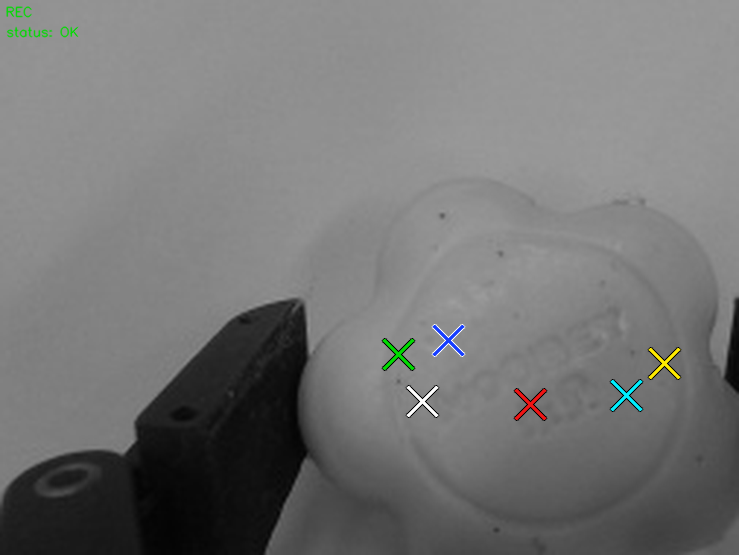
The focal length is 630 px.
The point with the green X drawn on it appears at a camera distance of 8 cm.
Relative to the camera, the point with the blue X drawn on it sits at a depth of 8 cm.
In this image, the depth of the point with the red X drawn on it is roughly 8 cm.
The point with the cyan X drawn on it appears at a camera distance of 8 cm.
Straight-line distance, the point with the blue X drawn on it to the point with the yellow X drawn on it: 3 cm.
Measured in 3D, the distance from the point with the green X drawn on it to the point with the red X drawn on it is 2 cm.
